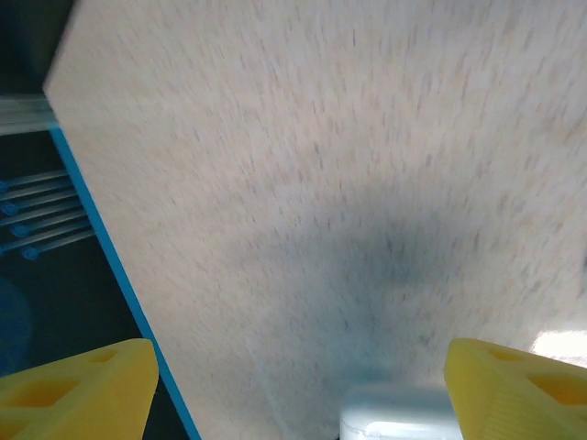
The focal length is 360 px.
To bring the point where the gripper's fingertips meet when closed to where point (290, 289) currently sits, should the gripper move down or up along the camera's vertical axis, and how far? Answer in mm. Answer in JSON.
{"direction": "down", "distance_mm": 24}

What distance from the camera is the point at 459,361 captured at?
0.282 ft

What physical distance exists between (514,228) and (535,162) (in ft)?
0.12

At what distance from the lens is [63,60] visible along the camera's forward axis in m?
0.47

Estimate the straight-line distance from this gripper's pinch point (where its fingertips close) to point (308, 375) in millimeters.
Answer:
275

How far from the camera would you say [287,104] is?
26.0 centimetres

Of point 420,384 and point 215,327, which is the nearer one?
point 420,384

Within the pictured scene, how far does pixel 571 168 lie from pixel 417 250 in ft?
0.30

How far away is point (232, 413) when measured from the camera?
475 mm

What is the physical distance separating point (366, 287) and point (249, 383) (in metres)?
0.24

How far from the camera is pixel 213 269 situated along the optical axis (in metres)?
0.39

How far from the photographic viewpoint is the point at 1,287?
51.4 cm

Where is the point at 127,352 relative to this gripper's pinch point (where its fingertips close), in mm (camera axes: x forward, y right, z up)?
(-12, -39, 5)

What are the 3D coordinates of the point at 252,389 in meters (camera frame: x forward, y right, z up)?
(0.420, -0.049, -0.195)

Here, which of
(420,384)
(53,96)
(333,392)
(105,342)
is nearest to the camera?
(420,384)

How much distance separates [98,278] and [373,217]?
0.54m

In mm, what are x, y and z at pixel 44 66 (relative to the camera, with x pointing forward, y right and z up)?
(497, -350, 220)

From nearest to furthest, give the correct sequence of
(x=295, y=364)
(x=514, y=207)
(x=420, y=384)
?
(x=514, y=207) < (x=420, y=384) < (x=295, y=364)

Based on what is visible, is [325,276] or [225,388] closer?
[325,276]

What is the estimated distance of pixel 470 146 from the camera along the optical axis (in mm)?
192

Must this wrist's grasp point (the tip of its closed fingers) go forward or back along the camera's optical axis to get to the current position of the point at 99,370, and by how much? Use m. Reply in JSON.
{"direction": "back", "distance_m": 0.021}

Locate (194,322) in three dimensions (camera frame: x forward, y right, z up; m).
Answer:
(0.460, -0.128, -0.127)

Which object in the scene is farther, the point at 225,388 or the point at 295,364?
the point at 225,388

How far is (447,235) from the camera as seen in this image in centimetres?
21.5

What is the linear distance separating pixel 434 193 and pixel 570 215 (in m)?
0.07

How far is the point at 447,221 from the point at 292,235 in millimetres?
127

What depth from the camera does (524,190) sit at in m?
0.18
